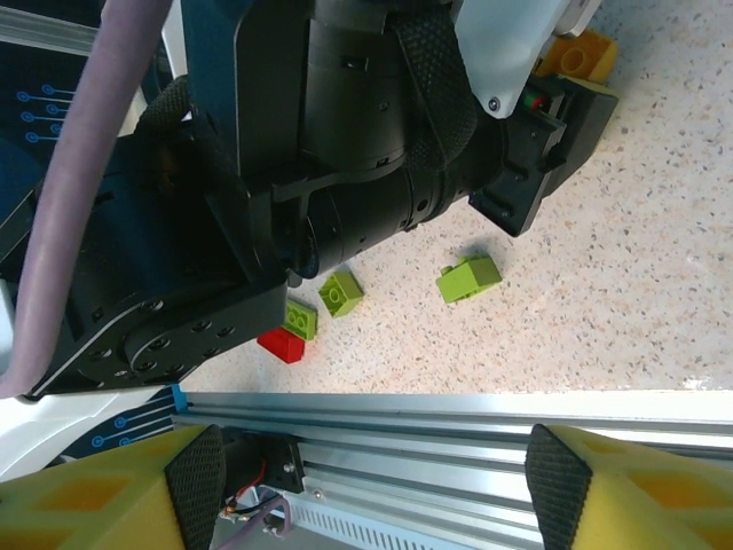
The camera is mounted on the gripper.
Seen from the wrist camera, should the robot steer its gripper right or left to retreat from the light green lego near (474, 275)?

Left

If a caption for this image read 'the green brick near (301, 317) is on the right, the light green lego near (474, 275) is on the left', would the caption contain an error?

Yes

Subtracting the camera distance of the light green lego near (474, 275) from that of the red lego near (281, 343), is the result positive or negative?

Positive

